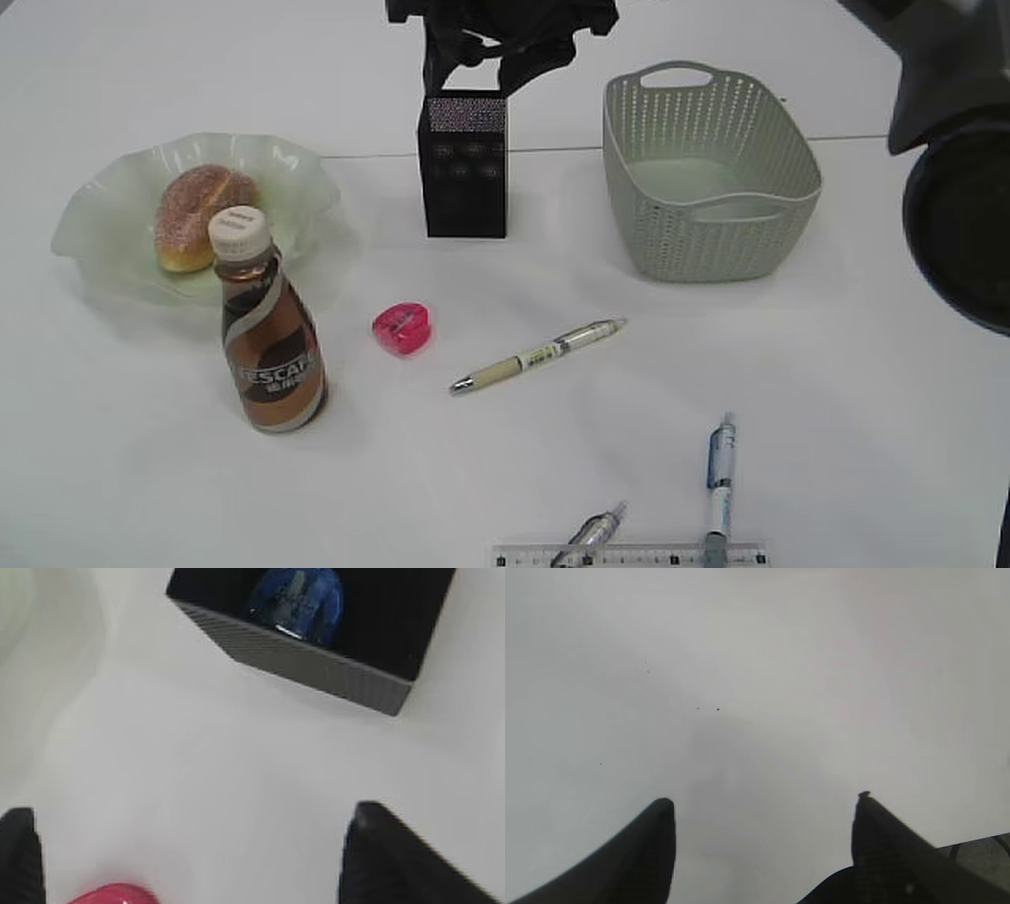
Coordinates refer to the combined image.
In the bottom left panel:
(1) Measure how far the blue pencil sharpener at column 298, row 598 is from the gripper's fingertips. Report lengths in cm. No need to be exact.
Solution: approximately 17 centimeters
